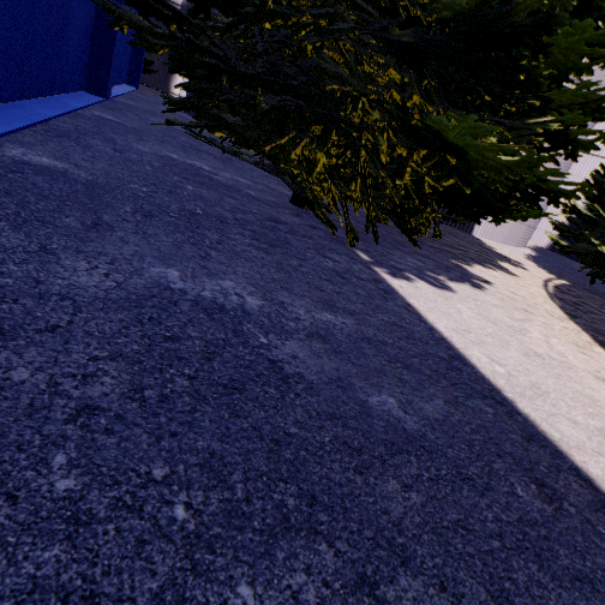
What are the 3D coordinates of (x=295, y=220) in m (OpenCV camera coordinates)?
(-0.07, -1.19, 5.44)

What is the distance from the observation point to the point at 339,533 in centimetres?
138

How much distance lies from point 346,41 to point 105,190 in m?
3.34

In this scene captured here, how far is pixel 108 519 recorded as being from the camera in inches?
47.2

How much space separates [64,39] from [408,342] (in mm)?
8553

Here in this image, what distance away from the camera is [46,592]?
1013 mm

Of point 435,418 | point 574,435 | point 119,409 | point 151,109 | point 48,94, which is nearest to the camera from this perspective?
point 119,409

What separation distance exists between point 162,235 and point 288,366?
1.76m

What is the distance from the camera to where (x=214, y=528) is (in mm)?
1266

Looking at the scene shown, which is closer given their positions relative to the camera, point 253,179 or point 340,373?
point 340,373

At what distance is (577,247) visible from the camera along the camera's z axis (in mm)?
11345

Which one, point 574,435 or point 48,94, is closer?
point 574,435

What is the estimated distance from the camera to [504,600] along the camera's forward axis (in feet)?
4.45

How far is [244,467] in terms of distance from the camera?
1.50 metres

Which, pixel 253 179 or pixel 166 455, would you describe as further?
pixel 253 179

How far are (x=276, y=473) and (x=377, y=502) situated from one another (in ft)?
1.37

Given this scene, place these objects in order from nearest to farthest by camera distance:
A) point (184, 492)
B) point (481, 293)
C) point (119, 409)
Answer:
1. point (184, 492)
2. point (119, 409)
3. point (481, 293)

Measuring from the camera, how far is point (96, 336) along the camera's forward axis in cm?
187

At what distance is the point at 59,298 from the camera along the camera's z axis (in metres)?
2.04

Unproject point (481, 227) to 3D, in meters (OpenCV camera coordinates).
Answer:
(6.54, -2.75, 13.31)

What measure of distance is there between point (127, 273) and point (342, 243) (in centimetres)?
324

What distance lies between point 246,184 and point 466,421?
546cm

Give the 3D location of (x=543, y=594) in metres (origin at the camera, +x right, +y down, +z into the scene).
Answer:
(0.89, 1.07, 1.42)
